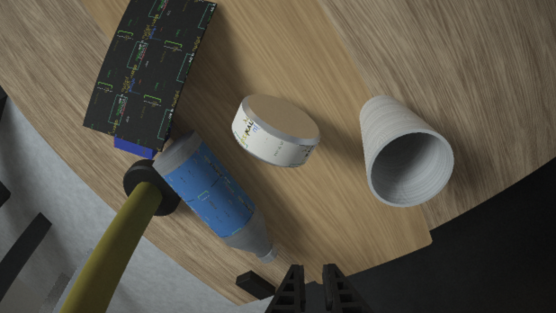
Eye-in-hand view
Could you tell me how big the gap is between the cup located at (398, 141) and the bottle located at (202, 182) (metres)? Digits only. 0.156
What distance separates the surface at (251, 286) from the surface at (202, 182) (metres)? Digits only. 0.260
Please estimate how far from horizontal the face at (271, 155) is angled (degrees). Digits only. 2
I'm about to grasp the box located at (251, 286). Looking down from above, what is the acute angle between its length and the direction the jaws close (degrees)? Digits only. 51
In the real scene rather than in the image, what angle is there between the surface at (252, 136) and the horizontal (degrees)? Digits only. 29
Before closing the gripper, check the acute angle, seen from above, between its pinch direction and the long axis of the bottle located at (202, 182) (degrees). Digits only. 60
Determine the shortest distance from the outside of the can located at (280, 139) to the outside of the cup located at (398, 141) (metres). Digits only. 0.042
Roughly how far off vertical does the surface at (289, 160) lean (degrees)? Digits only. 63
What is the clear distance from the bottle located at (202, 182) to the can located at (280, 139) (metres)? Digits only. 0.052
